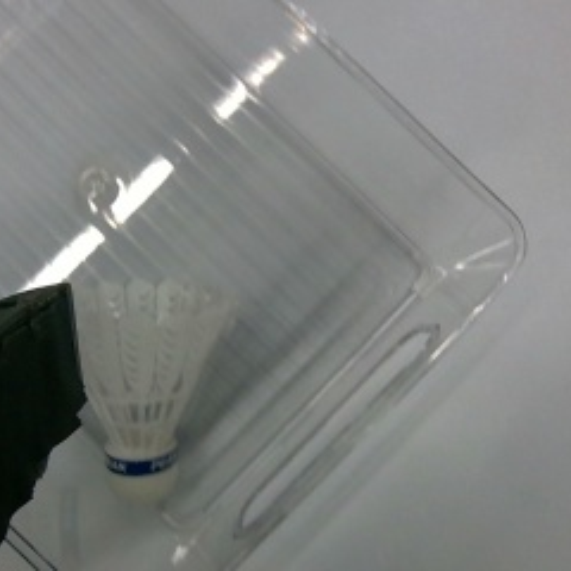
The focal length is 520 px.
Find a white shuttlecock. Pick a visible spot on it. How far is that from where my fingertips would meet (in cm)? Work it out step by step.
Where the fingertips would meet: at (329, 320), depth ≈ 11.4 cm
White shuttlecock: at (151, 327), depth ≈ 20.8 cm
Ahead = object depth − fingertip depth = 20.8 − 11.4 = 9.4 cm
Right of the fingertips ≈ -6.4 cm
Down from the fingertips ≈ 0.9 cm
Total distance = √(ahead² + right² + down²) = √(9.4² + (-6.4)² + 0.9²) = 11.4 cm
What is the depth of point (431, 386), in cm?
21.6
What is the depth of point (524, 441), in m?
0.217
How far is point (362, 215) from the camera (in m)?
0.220
